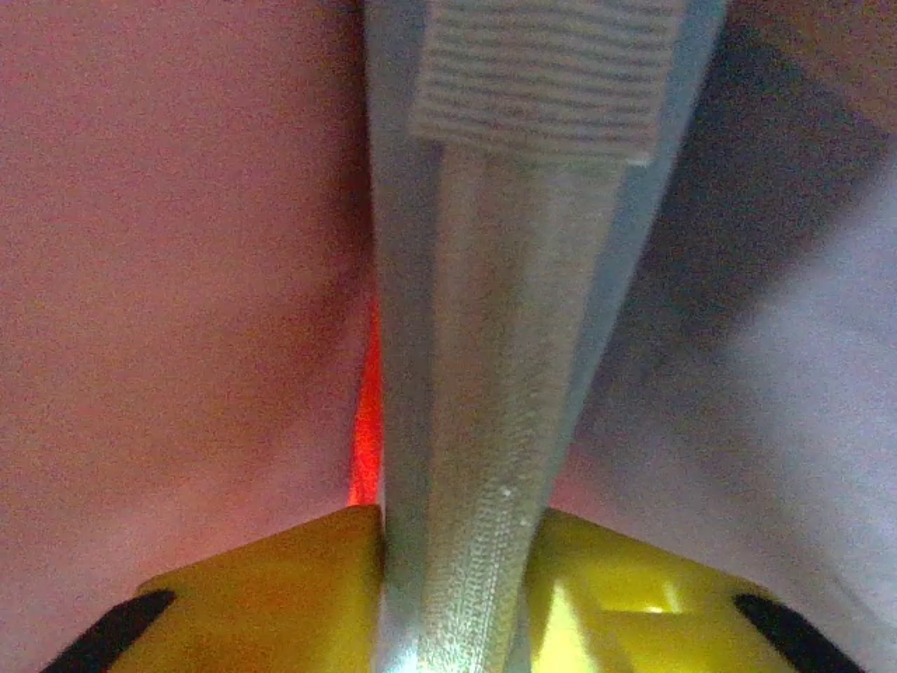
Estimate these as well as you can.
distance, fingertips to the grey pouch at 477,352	0.043m
